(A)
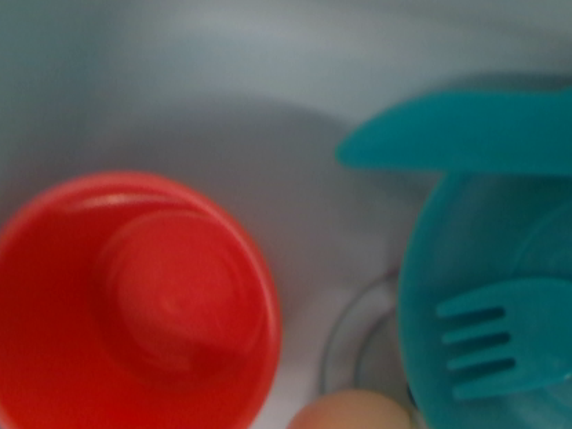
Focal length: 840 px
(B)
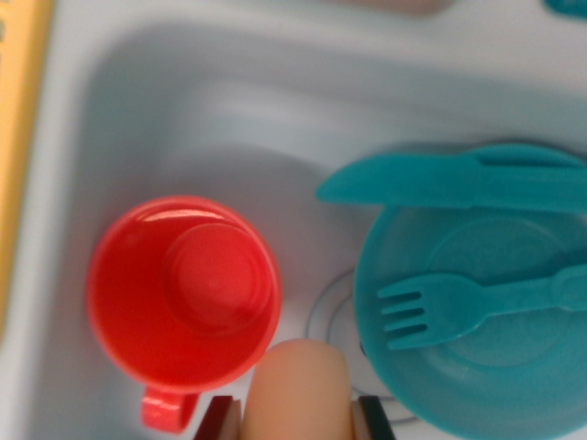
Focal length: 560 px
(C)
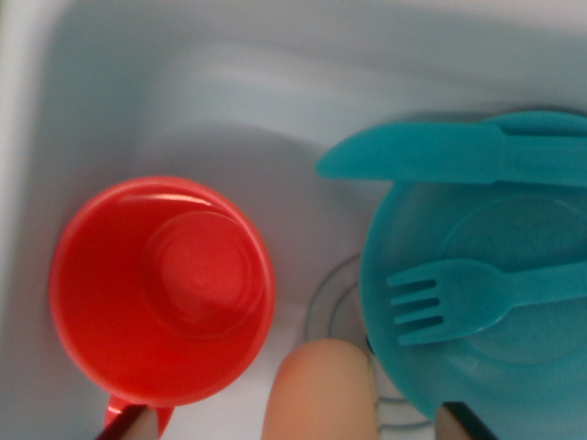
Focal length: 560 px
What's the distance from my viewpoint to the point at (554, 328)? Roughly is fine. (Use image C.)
7 in
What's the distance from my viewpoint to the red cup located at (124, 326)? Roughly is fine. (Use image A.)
8 in
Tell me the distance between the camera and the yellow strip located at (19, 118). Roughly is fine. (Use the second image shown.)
6 in
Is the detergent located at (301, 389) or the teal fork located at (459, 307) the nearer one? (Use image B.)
The detergent
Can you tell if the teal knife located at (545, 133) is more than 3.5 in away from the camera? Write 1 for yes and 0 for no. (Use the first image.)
1
